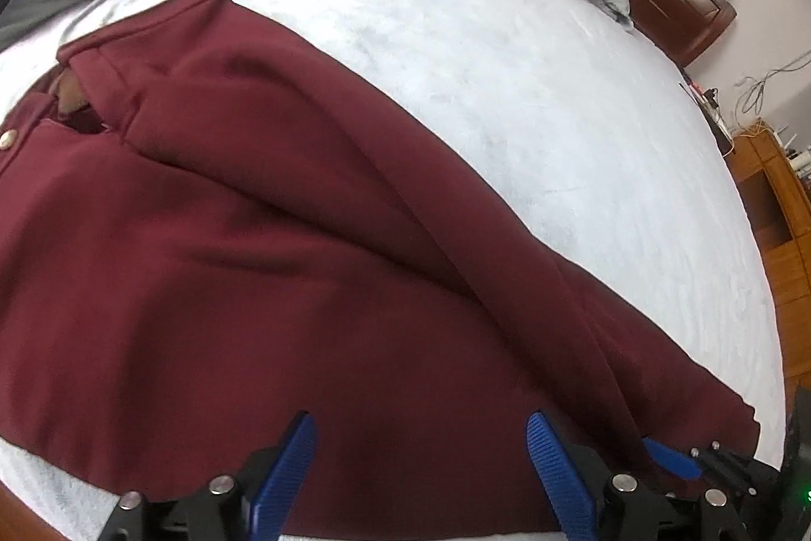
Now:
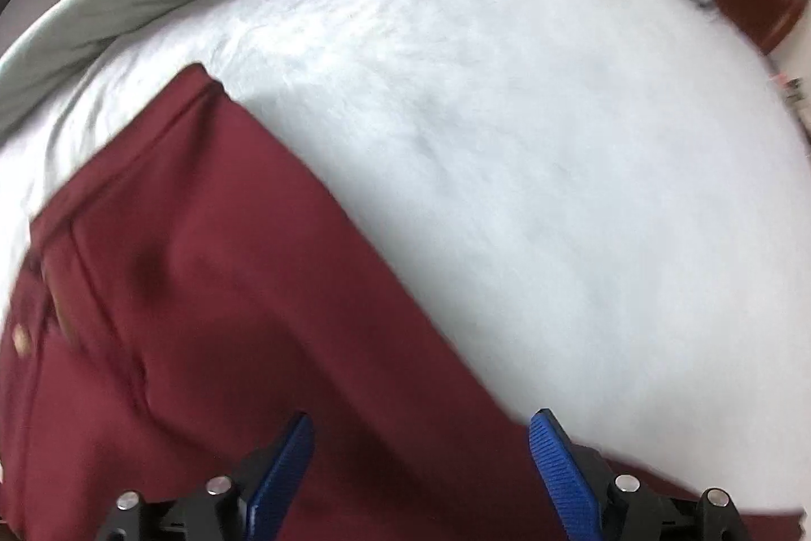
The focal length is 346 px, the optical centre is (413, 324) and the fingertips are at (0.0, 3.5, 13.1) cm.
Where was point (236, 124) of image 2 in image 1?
[238, 12]
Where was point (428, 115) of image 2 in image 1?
[365, 35]
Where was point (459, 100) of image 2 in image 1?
[388, 33]
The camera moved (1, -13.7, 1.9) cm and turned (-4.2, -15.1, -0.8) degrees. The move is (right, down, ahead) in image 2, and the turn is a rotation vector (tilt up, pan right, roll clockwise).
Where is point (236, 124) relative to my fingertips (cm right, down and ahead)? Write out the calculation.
Same point in image 1: (238, 12)
Lens distortion: too large to triangulate
Estimated depth ≈ 17.4 cm
Right of the camera ≈ -11.4 cm
Down from the camera ≈ -12.9 cm
Offset = (right, down, depth) − fingertips = (-11.4, -12.9, 17.4) − (0.0, 3.5, 13.1) = (-11.4, -16.4, 4.3) cm
Between the fingers? no
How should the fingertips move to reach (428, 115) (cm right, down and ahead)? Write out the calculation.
Same point in image 1: (365, 35)
Lens distortion: too large to triangulate
Estimated depth ≈ 18.0 cm
Right of the camera ≈ 0.9 cm
Down from the camera ≈ -12.6 cm
Offset = (right, down, depth) − fingertips = (0.9, -12.6, 18.0) − (0.0, 3.5, 13.1) = (0.9, -16.1, 4.9) cm
Between the fingers? no
